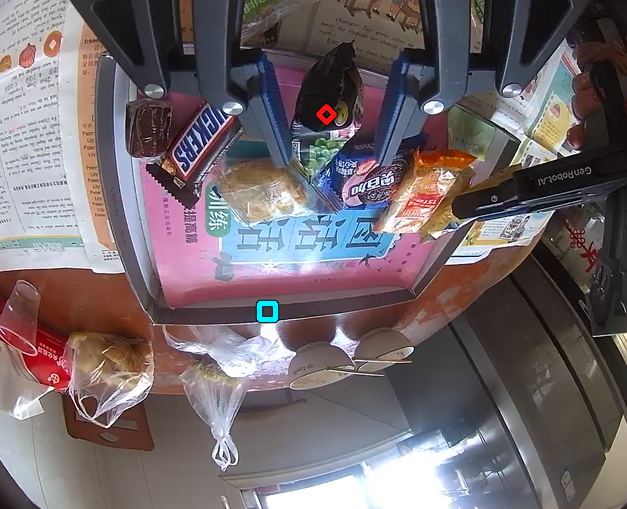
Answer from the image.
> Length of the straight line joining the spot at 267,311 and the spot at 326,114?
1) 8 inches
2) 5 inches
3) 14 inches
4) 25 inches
1)
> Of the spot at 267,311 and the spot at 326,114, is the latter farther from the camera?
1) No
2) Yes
1)
